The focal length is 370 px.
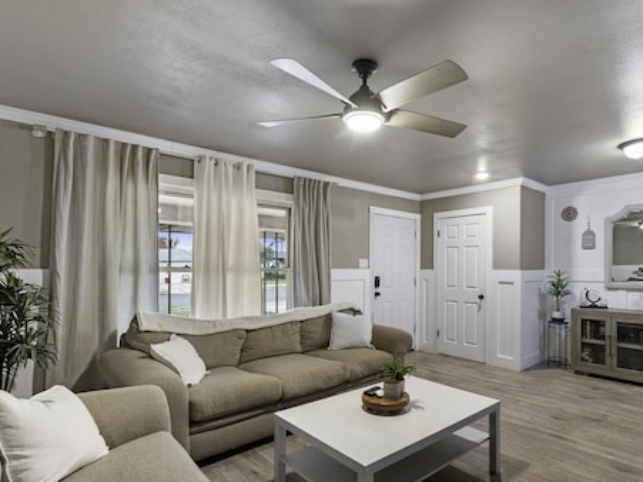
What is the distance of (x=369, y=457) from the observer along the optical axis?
5.32 feet

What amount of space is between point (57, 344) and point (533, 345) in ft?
16.5

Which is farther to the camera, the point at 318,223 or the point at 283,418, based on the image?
the point at 318,223

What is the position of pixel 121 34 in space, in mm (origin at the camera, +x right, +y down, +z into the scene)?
(-940, -978, 1965)

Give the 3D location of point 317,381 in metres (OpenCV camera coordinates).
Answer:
(-0.02, 1.12, 2.91)

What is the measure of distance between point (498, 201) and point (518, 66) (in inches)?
116

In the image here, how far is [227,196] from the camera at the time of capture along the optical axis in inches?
150

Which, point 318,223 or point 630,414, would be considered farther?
point 318,223

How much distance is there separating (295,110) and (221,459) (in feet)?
8.04

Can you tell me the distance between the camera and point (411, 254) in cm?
557

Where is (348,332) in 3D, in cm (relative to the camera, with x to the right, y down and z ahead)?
(29, 95, 375)

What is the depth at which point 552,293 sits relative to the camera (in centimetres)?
468

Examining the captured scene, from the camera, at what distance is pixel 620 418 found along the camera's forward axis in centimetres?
286

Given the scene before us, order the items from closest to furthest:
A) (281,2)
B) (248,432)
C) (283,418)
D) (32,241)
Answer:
(281,2), (283,418), (248,432), (32,241)

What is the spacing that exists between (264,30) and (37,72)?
1.46 meters

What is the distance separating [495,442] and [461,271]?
3188mm

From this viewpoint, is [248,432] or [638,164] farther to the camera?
[638,164]

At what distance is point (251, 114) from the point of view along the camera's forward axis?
2842 mm

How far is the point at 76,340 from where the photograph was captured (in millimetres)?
2992

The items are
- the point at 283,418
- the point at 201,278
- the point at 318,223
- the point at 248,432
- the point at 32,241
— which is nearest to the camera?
the point at 283,418

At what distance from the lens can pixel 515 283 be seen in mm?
4447

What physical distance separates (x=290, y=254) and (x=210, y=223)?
39.3 inches

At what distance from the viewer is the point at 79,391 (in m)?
3.02
